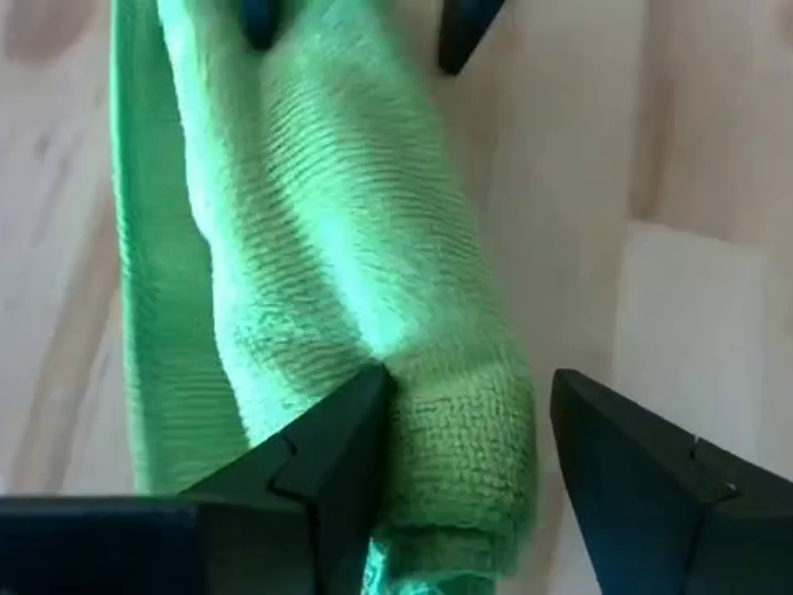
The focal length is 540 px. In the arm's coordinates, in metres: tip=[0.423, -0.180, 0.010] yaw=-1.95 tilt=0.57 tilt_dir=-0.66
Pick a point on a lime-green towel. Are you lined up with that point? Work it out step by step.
Lime-green towel: pixel (306, 271)
Where the gripper would land: (480, 395)
Error right in the image ~ -0.036 m
Error up in the image ~ 0.025 m
Image right, in the arm's axes = (cos(yaw), sin(yaw)) = (cos(-1.95), sin(-1.95)) = (-0.370, -0.929)
Image up, in the arm's axes = (-sin(yaw), cos(yaw)) = (0.929, -0.370)
Move = error right * image right + error up * image up = -0.036 * (-0.370, -0.929) + 0.025 * (0.929, -0.370) = (0.037, 0.024) m
Target = tip + move = (0.423, -0.180) + (0.037, 0.024) = (0.460, -0.156) m
Length of the move = sqrt(0.037**2 + 0.024**2) = 0.044 m
Lined up (within 0.02 m)? 0.044 >= 0.02, so no
